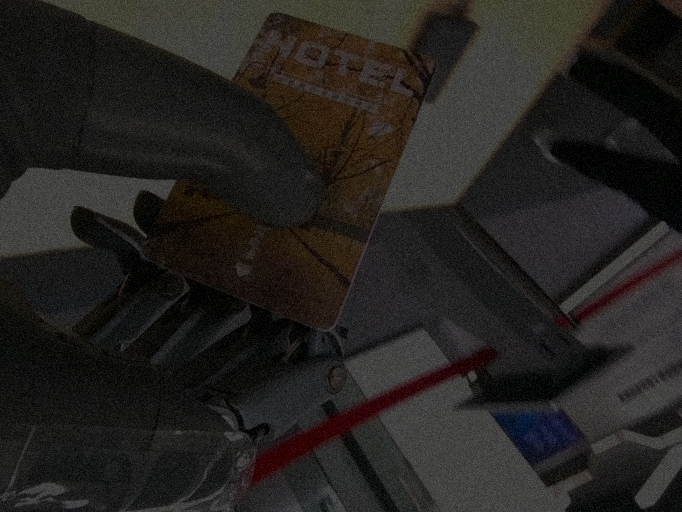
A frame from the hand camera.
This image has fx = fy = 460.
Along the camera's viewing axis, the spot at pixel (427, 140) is 0.48 m out.
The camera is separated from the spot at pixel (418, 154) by 0.49 m.
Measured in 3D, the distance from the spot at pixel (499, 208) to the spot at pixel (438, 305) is 1.69 m.
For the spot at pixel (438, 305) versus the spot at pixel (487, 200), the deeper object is the spot at pixel (487, 200).
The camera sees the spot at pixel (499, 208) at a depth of 2.99 m.
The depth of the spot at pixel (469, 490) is 2.99 m.
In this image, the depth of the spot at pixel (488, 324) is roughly 1.39 m.
